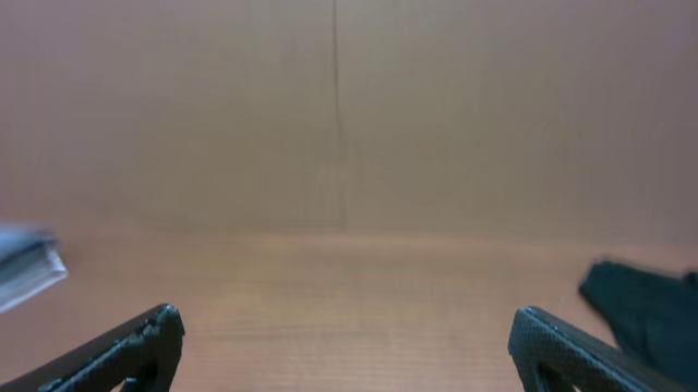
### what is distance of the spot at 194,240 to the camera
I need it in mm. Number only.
683

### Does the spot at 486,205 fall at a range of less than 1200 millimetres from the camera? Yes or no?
Yes

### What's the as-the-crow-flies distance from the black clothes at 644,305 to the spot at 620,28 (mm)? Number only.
376

